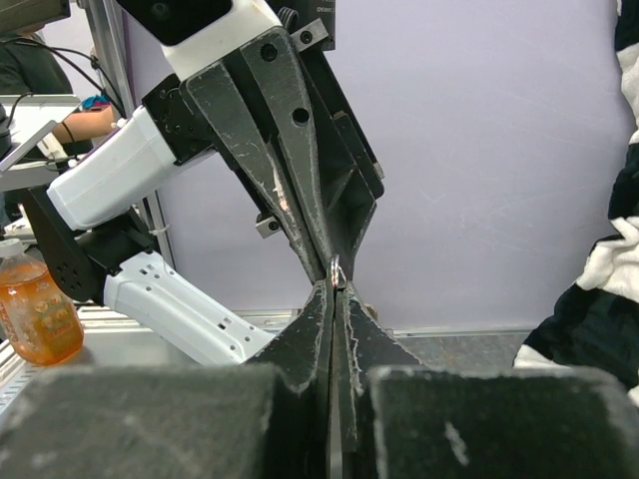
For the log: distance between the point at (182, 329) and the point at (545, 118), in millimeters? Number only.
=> 570
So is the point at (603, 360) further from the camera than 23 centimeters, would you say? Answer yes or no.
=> yes
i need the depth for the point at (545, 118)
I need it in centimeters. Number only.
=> 61.6
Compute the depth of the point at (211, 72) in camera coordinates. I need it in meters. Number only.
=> 0.199
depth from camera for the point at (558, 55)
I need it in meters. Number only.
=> 0.581
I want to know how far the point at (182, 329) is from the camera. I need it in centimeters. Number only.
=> 45.0
